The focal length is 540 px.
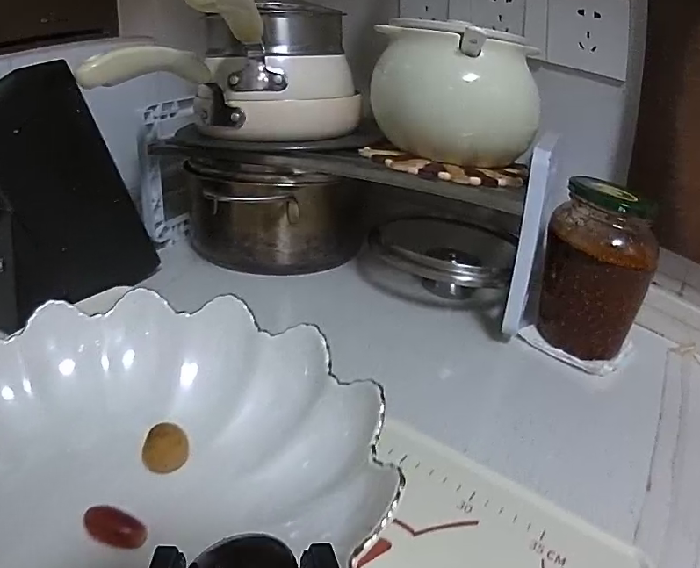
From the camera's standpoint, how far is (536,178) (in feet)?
1.284

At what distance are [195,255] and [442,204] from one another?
0.939ft

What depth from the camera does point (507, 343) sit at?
1.540 feet

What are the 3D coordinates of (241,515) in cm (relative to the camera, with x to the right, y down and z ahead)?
(-5.4, 11.8, 25.6)

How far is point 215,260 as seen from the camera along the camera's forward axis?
56.2 centimetres

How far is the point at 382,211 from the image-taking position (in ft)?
1.995

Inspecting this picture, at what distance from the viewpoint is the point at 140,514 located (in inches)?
9.78

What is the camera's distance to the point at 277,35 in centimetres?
47.6

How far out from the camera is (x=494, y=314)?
51.8 centimetres

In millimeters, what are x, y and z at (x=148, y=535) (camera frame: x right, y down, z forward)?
(-99, 125, 236)

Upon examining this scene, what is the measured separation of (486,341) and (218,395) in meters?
0.253

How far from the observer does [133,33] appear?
0.596m

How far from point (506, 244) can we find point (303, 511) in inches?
15.85

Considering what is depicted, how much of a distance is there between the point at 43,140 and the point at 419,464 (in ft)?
1.218

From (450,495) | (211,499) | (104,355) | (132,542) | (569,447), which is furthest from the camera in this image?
(569,447)

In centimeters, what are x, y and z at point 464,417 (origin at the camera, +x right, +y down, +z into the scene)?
(8.2, 9.0, 36.8)

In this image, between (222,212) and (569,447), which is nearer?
(569,447)

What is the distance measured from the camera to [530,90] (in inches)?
17.86

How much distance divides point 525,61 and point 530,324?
24.3 centimetres

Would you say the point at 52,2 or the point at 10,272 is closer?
the point at 10,272

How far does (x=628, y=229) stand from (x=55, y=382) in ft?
1.459

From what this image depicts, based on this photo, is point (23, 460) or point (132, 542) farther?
point (23, 460)

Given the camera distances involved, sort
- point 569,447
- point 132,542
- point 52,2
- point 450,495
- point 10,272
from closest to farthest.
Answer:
1. point 132,542
2. point 450,495
3. point 569,447
4. point 10,272
5. point 52,2
